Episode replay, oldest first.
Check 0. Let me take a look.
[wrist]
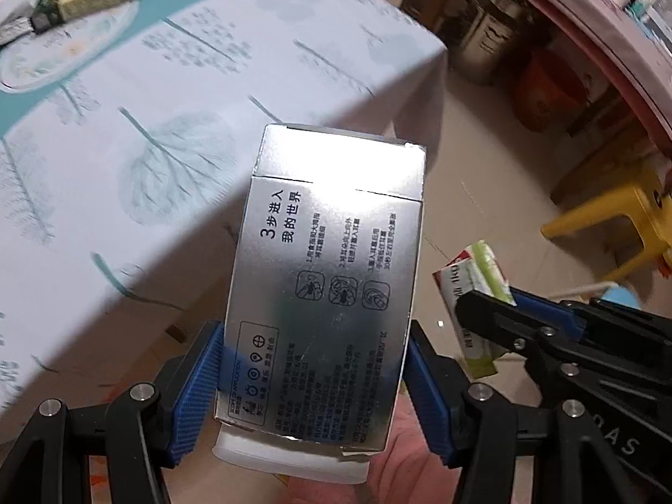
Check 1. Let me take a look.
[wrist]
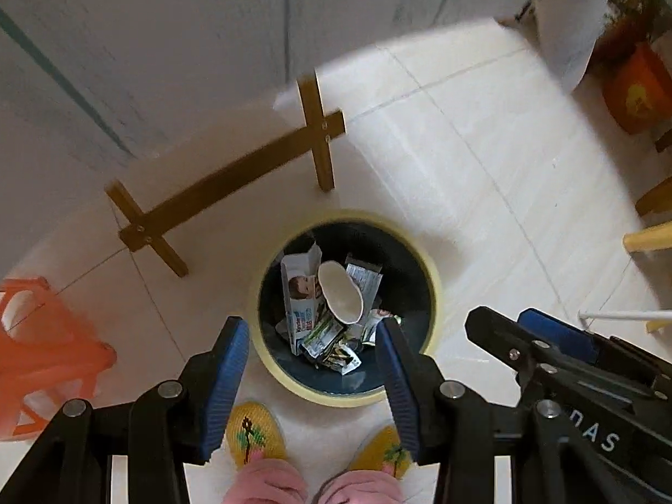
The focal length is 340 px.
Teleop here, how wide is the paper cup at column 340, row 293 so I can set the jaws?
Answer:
I'd estimate 5.0 cm.
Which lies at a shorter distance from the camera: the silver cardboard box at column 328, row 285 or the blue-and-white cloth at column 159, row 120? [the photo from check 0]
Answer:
Should be the silver cardboard box.
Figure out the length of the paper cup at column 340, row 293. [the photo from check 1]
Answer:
10.5 cm end to end.
